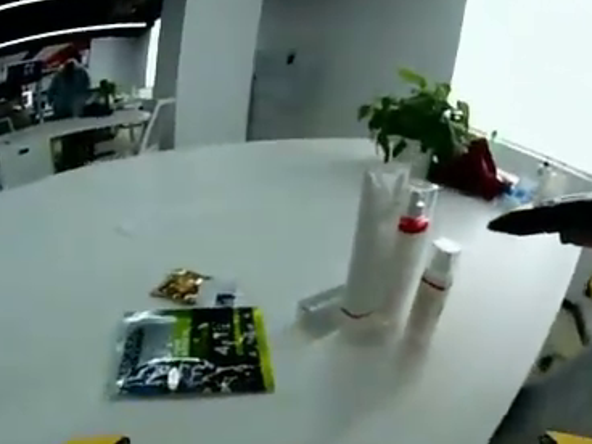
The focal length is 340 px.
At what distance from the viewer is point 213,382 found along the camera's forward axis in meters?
0.278

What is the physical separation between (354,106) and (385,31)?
761 mm

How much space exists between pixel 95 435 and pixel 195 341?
0.143 m

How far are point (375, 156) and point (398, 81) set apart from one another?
1.619 m

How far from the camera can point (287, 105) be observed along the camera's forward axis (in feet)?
11.298

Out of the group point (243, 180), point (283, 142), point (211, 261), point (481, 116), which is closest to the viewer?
point (211, 261)

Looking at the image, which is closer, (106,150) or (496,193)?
(496,193)

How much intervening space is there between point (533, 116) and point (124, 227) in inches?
96.86

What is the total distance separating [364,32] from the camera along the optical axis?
2.660 meters

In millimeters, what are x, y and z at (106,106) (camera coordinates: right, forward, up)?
(-1688, 2601, 1094)

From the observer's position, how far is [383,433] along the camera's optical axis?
0.236 m

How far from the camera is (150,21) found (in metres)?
4.472

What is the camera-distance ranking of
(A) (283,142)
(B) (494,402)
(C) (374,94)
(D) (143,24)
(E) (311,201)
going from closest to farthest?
(B) (494,402) < (E) (311,201) < (A) (283,142) < (C) (374,94) < (D) (143,24)

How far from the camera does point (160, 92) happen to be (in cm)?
283.0

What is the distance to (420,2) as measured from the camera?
2236 millimetres

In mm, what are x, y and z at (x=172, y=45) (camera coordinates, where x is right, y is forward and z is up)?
(-1084, 2552, 1564)

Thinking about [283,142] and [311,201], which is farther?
[283,142]

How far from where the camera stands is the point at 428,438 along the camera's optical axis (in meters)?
0.230

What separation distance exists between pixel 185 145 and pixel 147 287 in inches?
107.36

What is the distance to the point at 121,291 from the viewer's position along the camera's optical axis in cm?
39.2

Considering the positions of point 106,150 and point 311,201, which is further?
point 106,150

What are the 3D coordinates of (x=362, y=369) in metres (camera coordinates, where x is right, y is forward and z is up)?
(0.064, 0.306, -0.143)

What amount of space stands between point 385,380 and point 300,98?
131.57 inches
